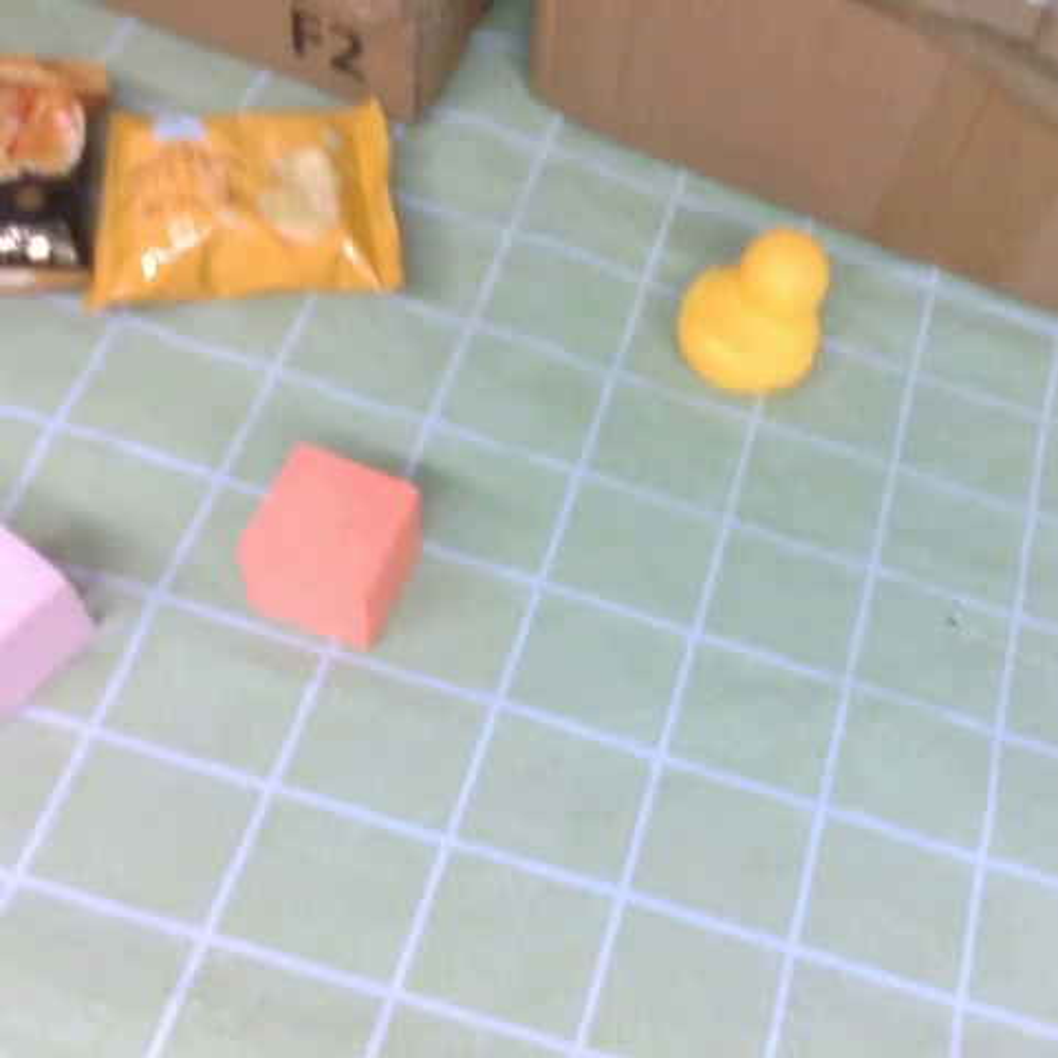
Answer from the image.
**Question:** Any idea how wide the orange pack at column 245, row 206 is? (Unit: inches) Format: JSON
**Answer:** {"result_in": 2.3}

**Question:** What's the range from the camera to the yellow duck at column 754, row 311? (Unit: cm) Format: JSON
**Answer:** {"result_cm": 42.1}

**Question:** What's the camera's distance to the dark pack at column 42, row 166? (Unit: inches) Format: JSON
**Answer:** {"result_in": 15.8}

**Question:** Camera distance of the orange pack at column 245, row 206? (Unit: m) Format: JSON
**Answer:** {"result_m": 0.400}

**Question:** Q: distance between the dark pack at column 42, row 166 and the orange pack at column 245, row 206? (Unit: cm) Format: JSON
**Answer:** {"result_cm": 6.2}

